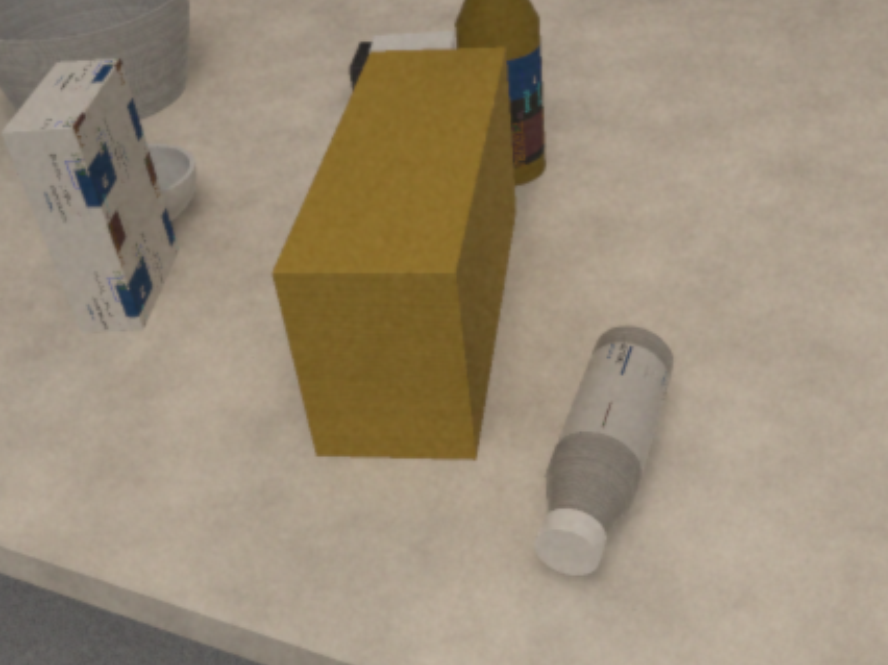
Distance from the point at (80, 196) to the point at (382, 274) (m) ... 0.227
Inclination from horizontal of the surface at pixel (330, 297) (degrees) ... 90
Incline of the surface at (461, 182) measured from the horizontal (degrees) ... 1
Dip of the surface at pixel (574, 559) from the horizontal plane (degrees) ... 90
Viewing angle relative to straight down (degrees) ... 52
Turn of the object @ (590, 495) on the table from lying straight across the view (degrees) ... 70
